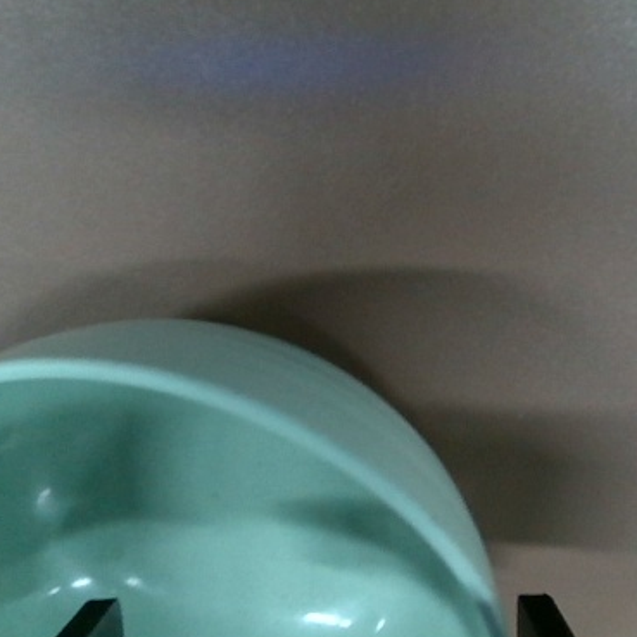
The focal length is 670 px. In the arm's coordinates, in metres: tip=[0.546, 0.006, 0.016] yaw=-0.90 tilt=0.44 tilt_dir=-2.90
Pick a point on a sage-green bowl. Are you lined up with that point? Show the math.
Sage-green bowl: pixel (195, 472)
Spot straight below the gripper: (334, 565)
Offset right in the picture ~ -0.036 m
Offset up in the picture ~ 0.025 m
Picture right, in the arm's axes = (cos(yaw), sin(yaw)) = (cos(-0.90), sin(-0.90)) = (0.622, -0.783)
Picture up, in the arm's axes = (-sin(yaw), cos(yaw)) = (0.783, 0.622)
Move = offset right * picture right + offset up * picture up = -0.036 * (0.622, -0.783) + 0.025 * (0.783, 0.622) = (-0.003, 0.044) m
Target = tip + move = (0.546, 0.006) + (-0.003, 0.044) = (0.543, 0.050) m
Length of the move = sqrt((-0.003)**2 + 0.044**2) = 0.044 m
Lined up (within 0.02 m)? 0.044 >= 0.02, so no
